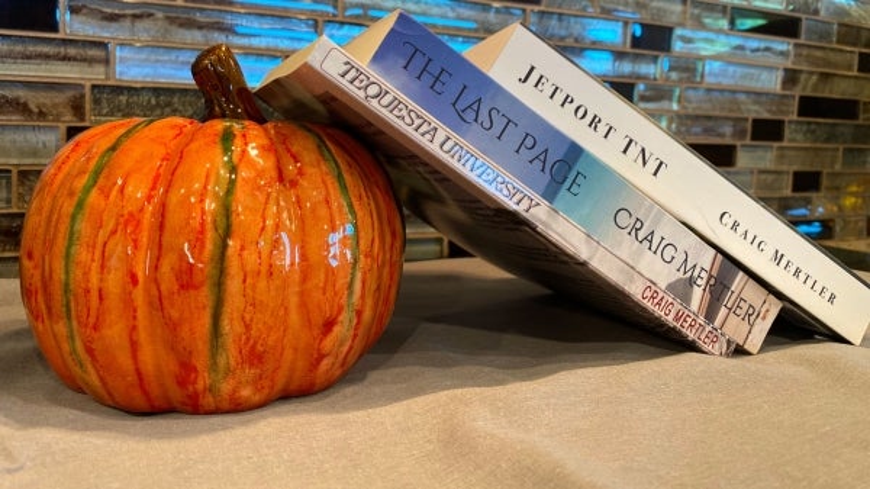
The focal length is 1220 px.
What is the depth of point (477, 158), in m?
0.530
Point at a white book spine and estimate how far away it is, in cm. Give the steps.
Position in the image: (485, 182)
Endpoints: (302, 68), (732, 347)
Size in the image = sqrt((732 - 302)^2 + (347 - 68)^2) = 513 px
Real size: about 22.3 cm
Distance from the camera = focal length * real size / size in the image = 1220 * 22.3 / 513 = 53.0 cm
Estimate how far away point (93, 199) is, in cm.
50.4
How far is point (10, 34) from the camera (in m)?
0.725
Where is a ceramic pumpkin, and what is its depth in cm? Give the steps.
Position in the image: (209, 256)
Endpoints: (21, 282), (400, 227)
Size in the image = sqrt((400 - 21)^2 + (282 - 227)^2) = 383 px
Real size: about 16.1 cm
Distance from the camera = focal length * real size / size in the image = 1220 * 16.1 / 383 = 51.3 cm
